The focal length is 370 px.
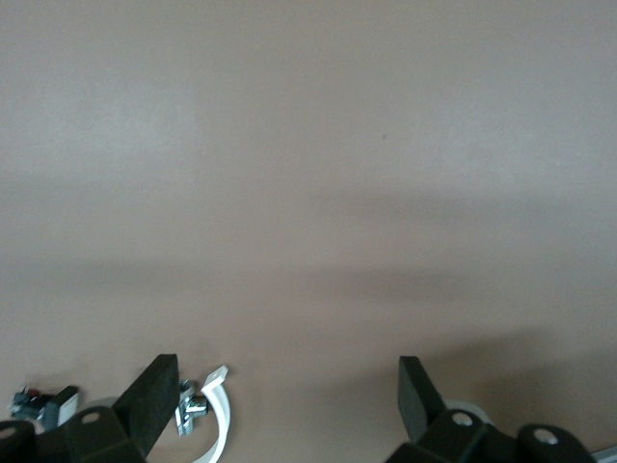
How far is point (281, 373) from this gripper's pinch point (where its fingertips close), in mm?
284

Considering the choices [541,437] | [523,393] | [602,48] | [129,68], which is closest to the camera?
[541,437]

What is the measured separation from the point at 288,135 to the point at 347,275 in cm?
16.2

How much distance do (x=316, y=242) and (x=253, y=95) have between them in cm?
16.4

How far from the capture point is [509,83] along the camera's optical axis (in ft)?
1.27

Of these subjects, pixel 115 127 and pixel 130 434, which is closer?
pixel 130 434

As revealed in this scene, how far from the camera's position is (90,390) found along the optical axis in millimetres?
418

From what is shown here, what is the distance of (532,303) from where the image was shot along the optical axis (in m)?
0.44

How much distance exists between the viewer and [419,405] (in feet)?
0.39

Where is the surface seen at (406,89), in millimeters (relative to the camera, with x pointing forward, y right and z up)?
(381, 97, 150)

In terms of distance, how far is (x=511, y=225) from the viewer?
0.42m

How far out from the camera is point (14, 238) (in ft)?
1.25

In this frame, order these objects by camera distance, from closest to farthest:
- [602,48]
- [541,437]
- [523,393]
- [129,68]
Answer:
[541,437], [129,68], [602,48], [523,393]

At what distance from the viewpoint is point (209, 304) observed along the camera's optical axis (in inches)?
16.09

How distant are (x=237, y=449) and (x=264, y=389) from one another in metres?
0.09

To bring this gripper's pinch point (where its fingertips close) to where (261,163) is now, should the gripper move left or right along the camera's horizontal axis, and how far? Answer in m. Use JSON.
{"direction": "left", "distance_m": 0.041}

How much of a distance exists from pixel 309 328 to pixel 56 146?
32.2 centimetres

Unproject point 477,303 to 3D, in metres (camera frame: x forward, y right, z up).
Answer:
(0.431, 0.193, -0.078)

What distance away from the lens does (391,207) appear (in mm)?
403

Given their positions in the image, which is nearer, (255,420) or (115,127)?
(115,127)

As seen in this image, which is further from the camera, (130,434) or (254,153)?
(254,153)

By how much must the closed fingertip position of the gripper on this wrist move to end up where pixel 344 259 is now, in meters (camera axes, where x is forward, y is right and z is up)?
(0.246, 0.047, 0.036)

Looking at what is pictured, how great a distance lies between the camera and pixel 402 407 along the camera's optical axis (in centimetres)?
14.3

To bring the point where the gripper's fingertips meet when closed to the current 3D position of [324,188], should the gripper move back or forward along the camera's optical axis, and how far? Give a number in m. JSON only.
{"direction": "forward", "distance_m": 0.230}

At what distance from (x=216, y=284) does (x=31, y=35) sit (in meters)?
0.29

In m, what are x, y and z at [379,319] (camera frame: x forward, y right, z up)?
(0.427, 0.077, -0.096)

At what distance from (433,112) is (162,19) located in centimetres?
28.2
